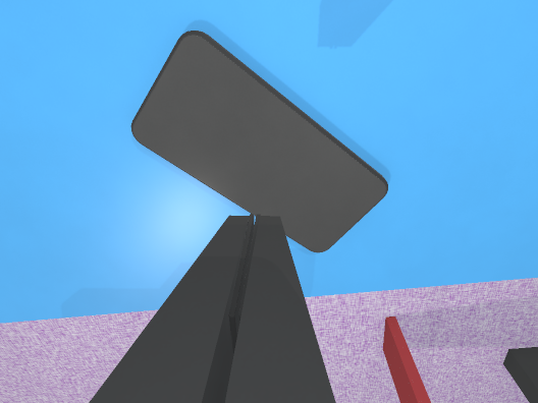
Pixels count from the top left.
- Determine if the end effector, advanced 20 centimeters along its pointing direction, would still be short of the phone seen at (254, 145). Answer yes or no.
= No
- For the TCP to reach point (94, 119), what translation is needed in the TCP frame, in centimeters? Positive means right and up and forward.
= -9.9, 1.7, 8.5
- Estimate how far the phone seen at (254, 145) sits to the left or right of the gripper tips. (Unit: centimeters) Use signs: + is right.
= -0.8
